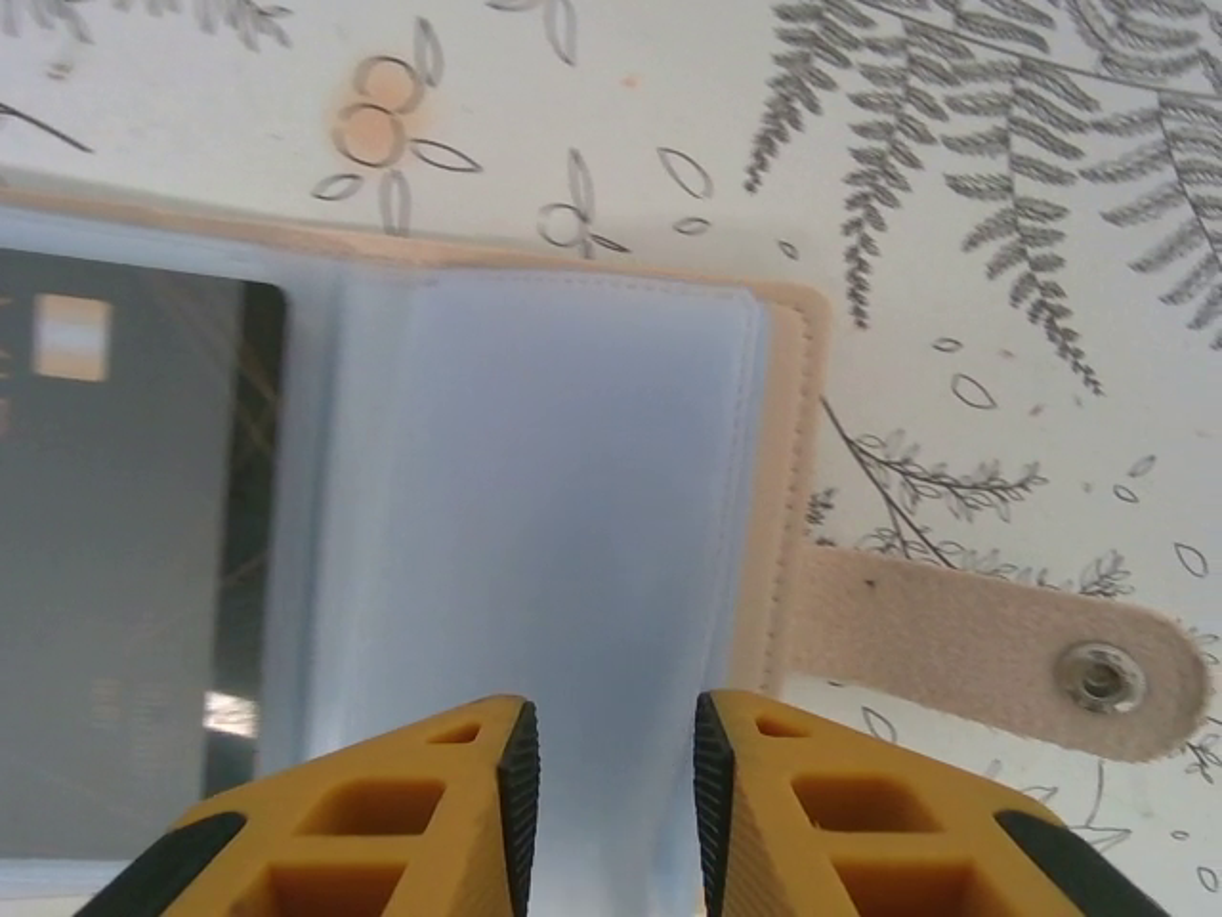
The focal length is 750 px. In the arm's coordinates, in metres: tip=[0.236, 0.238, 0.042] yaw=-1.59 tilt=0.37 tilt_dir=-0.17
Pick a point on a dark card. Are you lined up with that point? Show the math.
Dark card: pixel (115, 554)
Where the gripper would land: (609, 671)
Offset right in the picture ≈ -0.072 m
Offset up in the picture ≈ 0.019 m
Picture right, in the arm's axes = (cos(yaw), sin(yaw)) = (cos(-1.59), sin(-1.59)) = (-0.019, -1.000)
Picture up, in the arm's axes = (-sin(yaw), cos(yaw)) = (1.000, -0.019)
Move = offset right × picture right + offset up × picture up = -0.072 × (-0.019, -1.000) + 0.019 × (1.000, -0.019) = (0.020, 0.072) m
Goal = tip + move = (0.236, 0.238) + (0.020, 0.072) = (0.256, 0.310) m
Distance to move = √(0.020² + 0.072²) = 0.075 m
Lined up (within 0.02 m)? 0.075 ≥ 0.02, so no
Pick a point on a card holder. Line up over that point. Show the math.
Card holder: pixel (537, 497)
Where the gripper would land: (609, 671)
Offset right in the picture ≈ -0.010 m
Offset up in the picture ≈ 0.026 m
Picture right, in the arm's axes = (cos(yaw), sin(yaw)) = (cos(-1.59), sin(-1.59)) = (-0.019, -1.000)
Picture up, in the arm's axes = (-sin(yaw), cos(yaw)) = (1.000, -0.019)
Move = offset right × picture right + offset up × picture up = -0.010 × (-0.019, -1.000) + 0.026 × (1.000, -0.019) = (0.026, 0.010) m
Goal = tip + move = (0.236, 0.238) + (0.026, 0.010) = (0.262, 0.248) m
Distance to move = √(0.026² + 0.010²) = 0.028 m
Already lined up (within 0.02 m)? 0.028 ≥ 0.02, so no
